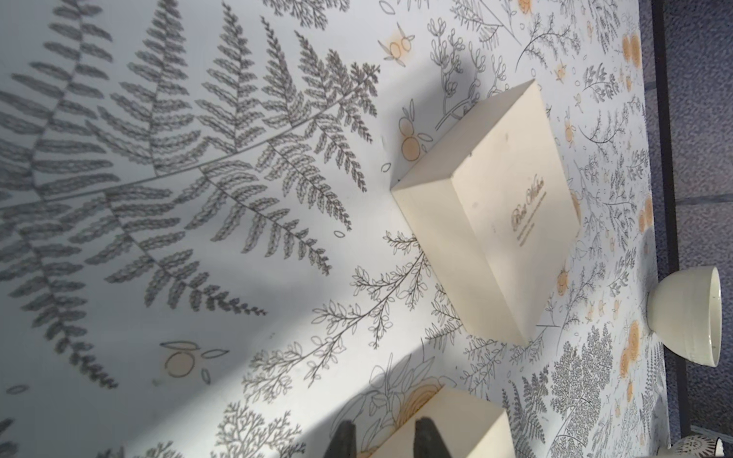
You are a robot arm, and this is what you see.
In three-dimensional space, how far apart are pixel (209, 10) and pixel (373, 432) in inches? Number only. 6.4
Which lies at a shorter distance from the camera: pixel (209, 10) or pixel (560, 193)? pixel (209, 10)
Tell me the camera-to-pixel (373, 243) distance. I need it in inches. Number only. 5.8
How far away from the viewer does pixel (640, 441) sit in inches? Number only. 15.1
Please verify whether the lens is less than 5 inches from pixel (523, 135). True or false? false
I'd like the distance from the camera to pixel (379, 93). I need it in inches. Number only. 6.0
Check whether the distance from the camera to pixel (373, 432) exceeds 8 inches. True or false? false
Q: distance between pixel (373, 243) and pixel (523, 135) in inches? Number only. 3.5
